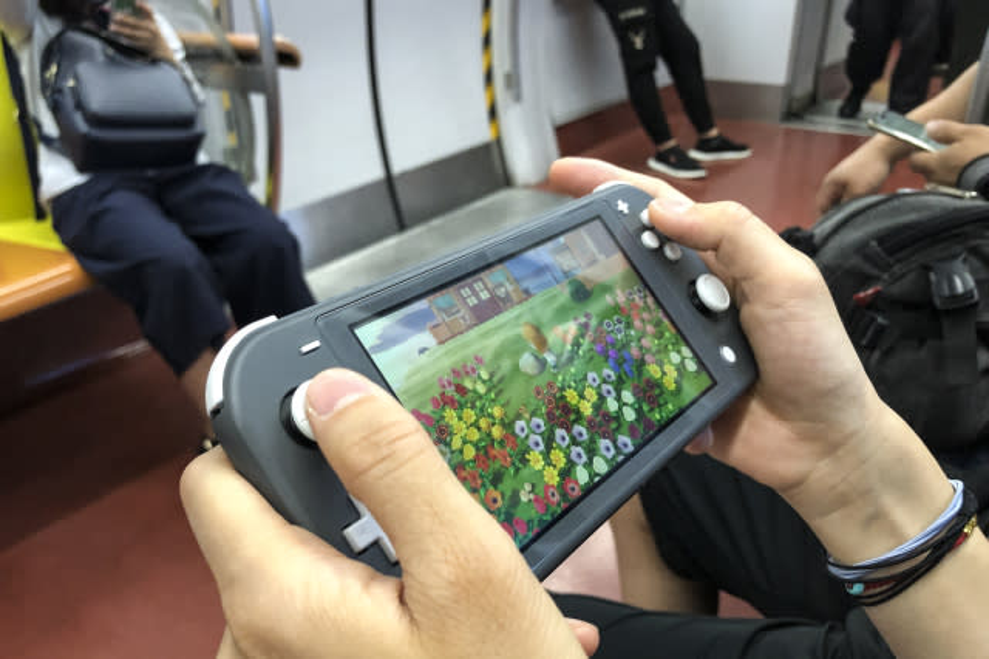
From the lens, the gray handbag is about 129.0 cm away.
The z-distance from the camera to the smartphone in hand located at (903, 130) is 119.4 cm.
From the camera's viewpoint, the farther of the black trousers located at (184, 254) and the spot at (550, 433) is the black trousers located at (184, 254).
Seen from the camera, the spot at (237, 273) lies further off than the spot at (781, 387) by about 69.8 cm.
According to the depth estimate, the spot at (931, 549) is 68.3 cm from the camera.
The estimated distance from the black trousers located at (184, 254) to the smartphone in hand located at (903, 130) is 110.2 cm.
